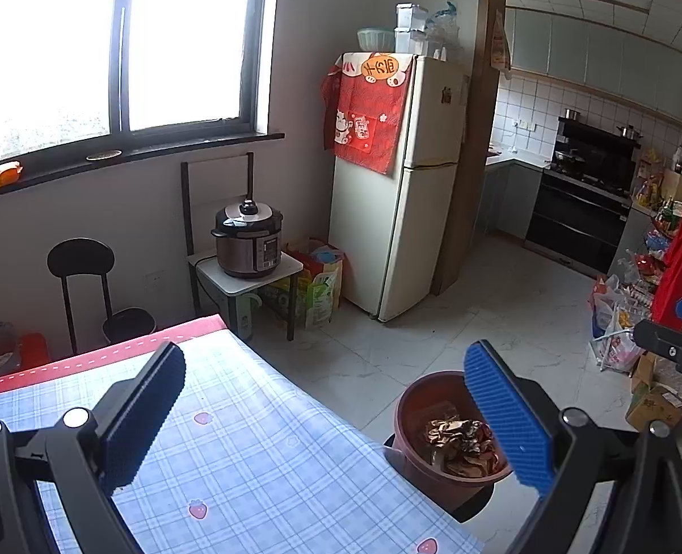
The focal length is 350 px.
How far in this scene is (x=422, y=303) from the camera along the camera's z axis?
6.964ft

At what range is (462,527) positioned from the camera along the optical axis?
0.35 meters

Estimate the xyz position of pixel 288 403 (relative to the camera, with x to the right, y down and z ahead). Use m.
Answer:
(-0.080, 0.198, 0.517)

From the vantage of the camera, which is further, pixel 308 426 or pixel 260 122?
pixel 260 122

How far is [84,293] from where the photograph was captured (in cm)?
118.1

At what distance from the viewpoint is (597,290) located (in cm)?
209.8

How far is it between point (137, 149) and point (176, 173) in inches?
7.99

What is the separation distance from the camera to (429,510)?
1.189 feet

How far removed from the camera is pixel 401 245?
1671mm

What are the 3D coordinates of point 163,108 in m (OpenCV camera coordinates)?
(-0.779, -0.727, 1.260)

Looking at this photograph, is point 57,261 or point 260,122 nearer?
point 57,261

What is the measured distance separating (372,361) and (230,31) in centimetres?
174.9

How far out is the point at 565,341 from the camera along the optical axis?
1.86 m

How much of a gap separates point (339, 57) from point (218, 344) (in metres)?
1.67

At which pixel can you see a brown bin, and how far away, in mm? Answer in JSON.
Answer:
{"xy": [431, 429], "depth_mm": 588}

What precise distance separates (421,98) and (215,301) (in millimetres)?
1251

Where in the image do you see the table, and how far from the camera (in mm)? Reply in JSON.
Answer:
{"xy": [269, 486], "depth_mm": 407}

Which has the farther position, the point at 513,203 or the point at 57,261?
the point at 513,203

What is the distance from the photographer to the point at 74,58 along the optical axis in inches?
33.18
